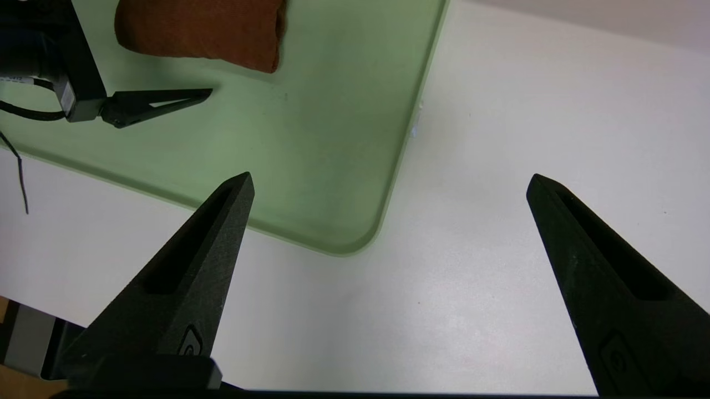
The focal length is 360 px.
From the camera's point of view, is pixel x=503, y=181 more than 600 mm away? no
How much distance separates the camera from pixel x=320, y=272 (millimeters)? about 305 mm
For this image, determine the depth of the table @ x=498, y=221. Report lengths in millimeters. about 288 mm
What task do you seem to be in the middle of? Possibly folding or handling a cloth
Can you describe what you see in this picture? A green tray with a folded brown cloth on it sits on a white surface, with another black gripper reaching in from the left and the dark fingers of my own gripper in the foreground.
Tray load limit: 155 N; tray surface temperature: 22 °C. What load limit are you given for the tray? The tray's load limit is 155 N.
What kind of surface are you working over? I am working over a smooth white tabletop.
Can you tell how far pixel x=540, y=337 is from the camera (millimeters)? about 285 mm
